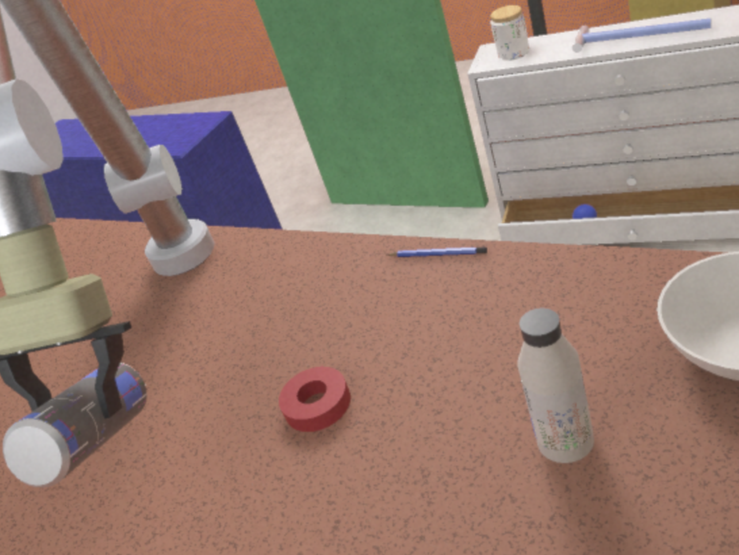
the can at (69, 429) or the pencil at (440, 252) farther away: The pencil.
the spot at pixel (362, 134) z distance from camera: 261.3 centimetres.
the spot at pixel (724, 226) depth value: 209.3 centimetres.
range offset the spot at pixel (62, 552) behind the spot at pixel (23, 194): 16.9 centimetres.
the spot at pixel (284, 301) z-depth: 95.9 centimetres.
less depth (the spot at pixel (11, 95) vs the spot at pixel (440, 414)): The spot at pixel (11, 95).
